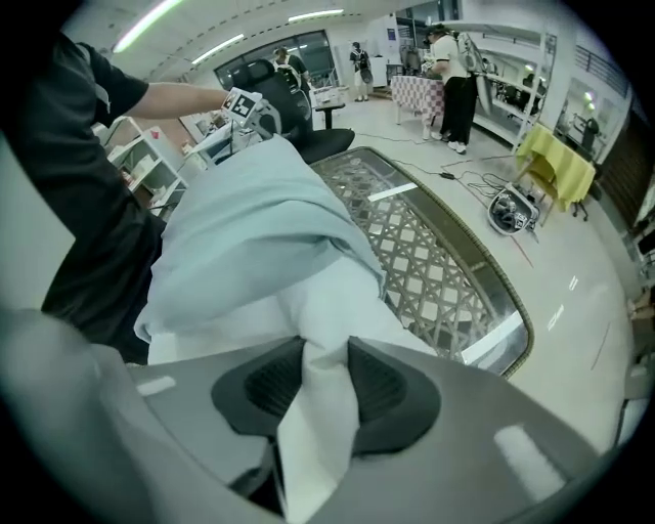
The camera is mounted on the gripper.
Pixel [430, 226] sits 0.253 metres from the camera.
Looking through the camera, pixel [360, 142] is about 1.772 metres away.
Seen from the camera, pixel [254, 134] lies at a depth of 1.181 metres.
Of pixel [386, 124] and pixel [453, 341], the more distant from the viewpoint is pixel [386, 124].
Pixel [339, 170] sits 0.398 metres from the camera.
